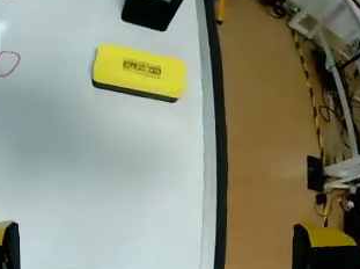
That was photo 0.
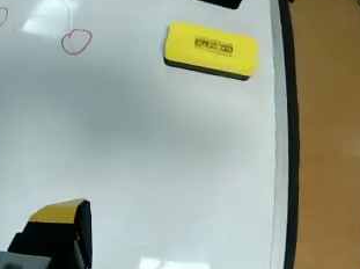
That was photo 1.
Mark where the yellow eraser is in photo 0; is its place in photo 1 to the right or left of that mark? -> right
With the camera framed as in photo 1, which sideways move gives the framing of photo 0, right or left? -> right
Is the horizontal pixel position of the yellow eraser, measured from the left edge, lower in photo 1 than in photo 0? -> no
